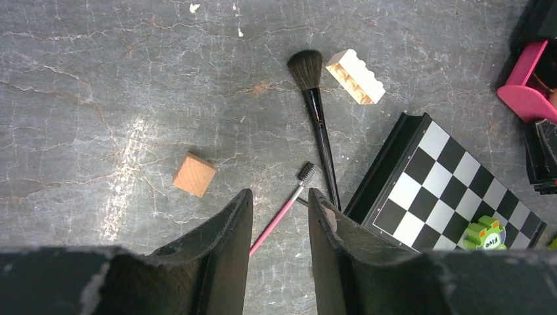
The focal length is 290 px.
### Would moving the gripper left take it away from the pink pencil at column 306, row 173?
Yes

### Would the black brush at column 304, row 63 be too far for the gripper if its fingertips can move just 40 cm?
No

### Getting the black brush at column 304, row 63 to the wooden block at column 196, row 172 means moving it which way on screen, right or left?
Left

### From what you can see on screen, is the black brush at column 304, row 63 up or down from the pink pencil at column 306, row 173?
Up

